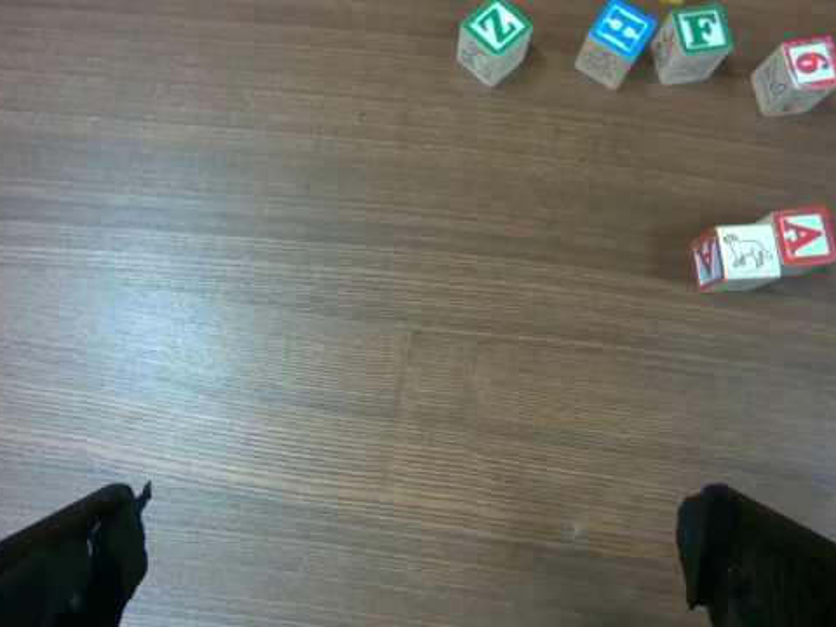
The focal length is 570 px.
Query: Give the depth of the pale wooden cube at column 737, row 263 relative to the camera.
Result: 28.9 cm
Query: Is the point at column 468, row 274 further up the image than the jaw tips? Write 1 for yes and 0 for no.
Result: 1
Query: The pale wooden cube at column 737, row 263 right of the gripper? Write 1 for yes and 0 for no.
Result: 1
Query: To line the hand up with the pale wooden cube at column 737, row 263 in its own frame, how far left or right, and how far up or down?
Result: right 16.1 cm / down 3.1 cm
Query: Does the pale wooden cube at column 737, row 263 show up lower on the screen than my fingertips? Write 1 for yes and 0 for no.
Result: 0
